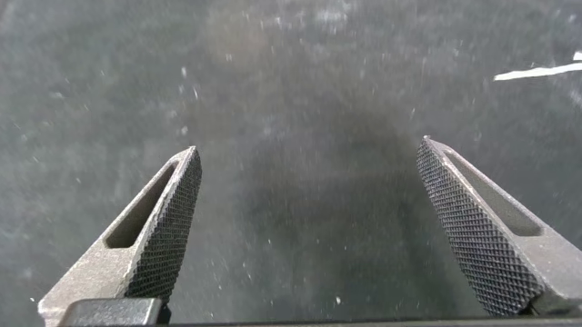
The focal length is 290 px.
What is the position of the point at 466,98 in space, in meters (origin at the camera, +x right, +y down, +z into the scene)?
(0.149, -0.053, 0.240)

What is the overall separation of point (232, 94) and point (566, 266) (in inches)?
9.01

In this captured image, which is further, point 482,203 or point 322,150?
point 322,150

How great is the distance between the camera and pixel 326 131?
233 millimetres

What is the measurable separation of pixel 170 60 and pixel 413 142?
22.3 centimetres

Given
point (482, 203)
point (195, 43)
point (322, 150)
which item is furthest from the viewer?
point (195, 43)

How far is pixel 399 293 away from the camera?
0.186 meters

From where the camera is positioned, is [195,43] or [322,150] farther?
[195,43]

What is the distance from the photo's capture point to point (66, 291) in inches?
2.60

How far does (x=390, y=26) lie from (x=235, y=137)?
18.0cm

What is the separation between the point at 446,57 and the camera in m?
0.258

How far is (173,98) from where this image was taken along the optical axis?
0.827ft

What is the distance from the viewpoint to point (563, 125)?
22.7cm

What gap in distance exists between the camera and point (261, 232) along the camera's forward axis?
0.672ft

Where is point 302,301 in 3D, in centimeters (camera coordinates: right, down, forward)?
(1.1, 8.9, 18.7)

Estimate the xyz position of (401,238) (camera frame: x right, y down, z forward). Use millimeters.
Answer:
(79, 52, 199)

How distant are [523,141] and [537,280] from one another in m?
0.207

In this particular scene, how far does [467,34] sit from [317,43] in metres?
0.139

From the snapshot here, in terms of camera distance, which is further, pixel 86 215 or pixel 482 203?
pixel 86 215

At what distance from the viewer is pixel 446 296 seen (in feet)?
0.604

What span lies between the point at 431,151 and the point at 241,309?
0.491ft

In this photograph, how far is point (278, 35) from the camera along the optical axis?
0.275 metres

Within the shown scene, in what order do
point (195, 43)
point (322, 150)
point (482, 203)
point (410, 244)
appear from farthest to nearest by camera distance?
point (195, 43)
point (322, 150)
point (410, 244)
point (482, 203)
